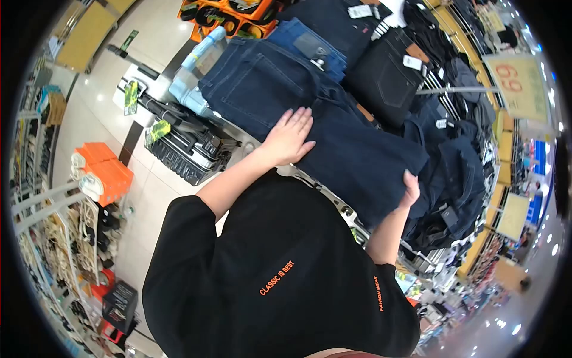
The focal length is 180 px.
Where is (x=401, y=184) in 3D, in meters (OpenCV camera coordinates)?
(0.196, 0.010, 0.281)

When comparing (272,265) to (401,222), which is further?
(401,222)

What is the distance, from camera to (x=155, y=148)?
2.280ft

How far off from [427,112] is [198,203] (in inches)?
36.60

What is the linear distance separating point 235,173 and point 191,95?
22.02 inches

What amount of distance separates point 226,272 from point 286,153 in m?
0.310

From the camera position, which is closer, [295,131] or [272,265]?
[272,265]

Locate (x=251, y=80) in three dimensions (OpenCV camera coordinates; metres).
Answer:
(-0.093, -0.235, 0.390)

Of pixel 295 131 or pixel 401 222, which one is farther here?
pixel 295 131

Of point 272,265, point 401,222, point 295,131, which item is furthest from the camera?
point 295,131

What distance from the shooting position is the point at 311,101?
45.8 centimetres

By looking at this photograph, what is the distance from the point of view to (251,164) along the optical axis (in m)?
0.398

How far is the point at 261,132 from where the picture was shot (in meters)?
0.450

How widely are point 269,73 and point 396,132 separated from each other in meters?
0.515

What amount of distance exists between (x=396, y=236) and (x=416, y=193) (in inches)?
5.39

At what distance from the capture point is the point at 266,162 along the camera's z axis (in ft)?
1.348

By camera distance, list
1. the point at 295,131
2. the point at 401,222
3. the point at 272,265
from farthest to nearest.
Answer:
the point at 295,131
the point at 401,222
the point at 272,265

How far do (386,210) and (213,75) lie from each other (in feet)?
1.704

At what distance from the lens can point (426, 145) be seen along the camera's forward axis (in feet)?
1.815

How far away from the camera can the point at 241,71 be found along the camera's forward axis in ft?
1.264

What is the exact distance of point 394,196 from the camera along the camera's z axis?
0.281m

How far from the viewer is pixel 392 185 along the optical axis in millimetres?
285

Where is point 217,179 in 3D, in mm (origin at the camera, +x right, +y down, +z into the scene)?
(-162, 1, 384)
